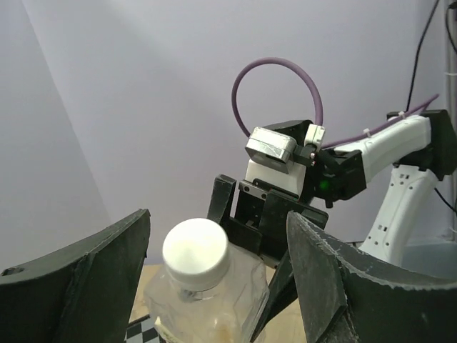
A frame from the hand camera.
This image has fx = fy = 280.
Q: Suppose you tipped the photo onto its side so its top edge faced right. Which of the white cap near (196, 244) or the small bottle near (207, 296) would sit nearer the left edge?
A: The small bottle
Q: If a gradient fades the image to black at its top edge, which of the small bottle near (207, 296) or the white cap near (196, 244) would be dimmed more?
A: The white cap
